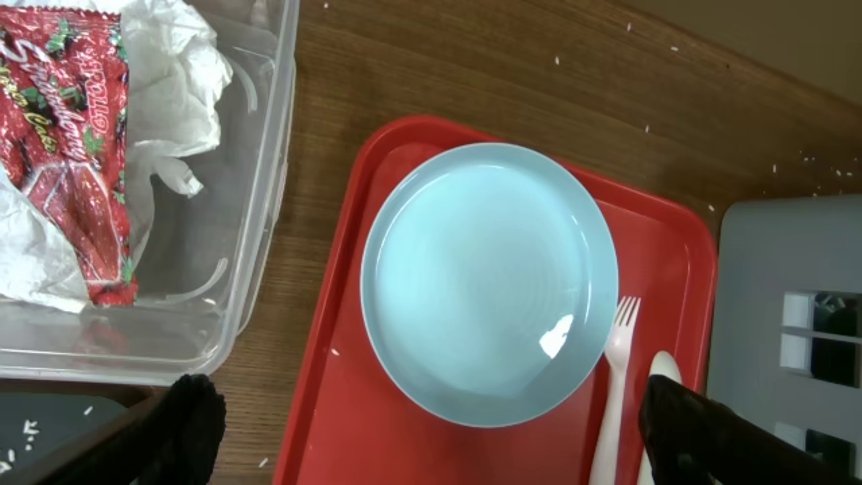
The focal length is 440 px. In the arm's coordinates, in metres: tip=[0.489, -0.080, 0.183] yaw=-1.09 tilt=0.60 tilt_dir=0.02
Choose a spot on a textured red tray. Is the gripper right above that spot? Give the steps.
Textured red tray: at (364, 438)
Spot straight below the gripper: (342, 317)
Offset right in the picture ≈ 0.015 m
Offset up in the picture ≈ -0.077 m
Picture right, in the arm's axes = (cos(yaw), sin(yaw)) = (cos(-1.09), sin(-1.09)) = (0.462, -0.887)
Picture up, in the arm's axes = (-sin(yaw), cos(yaw)) = (0.887, 0.462)
Move = offset right · picture right + offset up · picture up = 0.015 · (0.462, -0.887) + (-0.077) · (0.887, 0.462) = (-0.061, -0.049) m
Goal = tip + move = (0.489, -0.080) + (-0.061, -0.049) = (0.428, -0.129) m
Distance to move = √((-0.061)² + (-0.049)²) = 0.078 m
Lined up (within 0.02 m)? 0.078 ≥ 0.02, so no
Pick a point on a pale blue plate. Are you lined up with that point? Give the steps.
Pale blue plate: at (489, 260)
Spot straight below the gripper: (342, 317)
Offset right in the picture ≈ 0.099 m
Offset up in the picture ≈ 0.037 m
Picture right, in the arm's axes = (cos(yaw), sin(yaw)) = (cos(-1.09), sin(-1.09)) = (0.462, -0.887)
Picture up, in the arm's axes = (-sin(yaw), cos(yaw)) = (0.887, 0.462)
Move = offset right · picture right + offset up · picture up = 0.099 · (0.462, -0.887) + 0.037 · (0.887, 0.462) = (0.079, -0.071) m
Goal = tip + move = (0.489, -0.080) + (0.079, -0.071) = (0.568, -0.151) m
Distance to move = √(0.079² + (-0.071)²) = 0.106 m
Lined up (within 0.02 m)? 0.106 ≥ 0.02, so no
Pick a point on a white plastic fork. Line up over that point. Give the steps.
White plastic fork: at (617, 348)
Spot straight below the gripper: (342, 317)
Offset right in the picture ≈ 0.203 m
Offset up in the picture ≈ -0.027 m
Picture right, in the arm's axes = (cos(yaw), sin(yaw)) = (cos(-1.09), sin(-1.09)) = (0.462, -0.887)
Picture up, in the arm's axes = (-sin(yaw), cos(yaw)) = (0.887, 0.462)
Move = offset right · picture right + offset up · picture up = 0.203 · (0.462, -0.887) + (-0.027) · (0.887, 0.462) = (0.070, -0.193) m
Goal = tip + move = (0.489, -0.080) + (0.070, -0.193) = (0.559, -0.273) m
Distance to move = √(0.070² + (-0.193)²) = 0.205 m
Lined up already (within 0.02 m)? 0.205 ≥ 0.02, so no
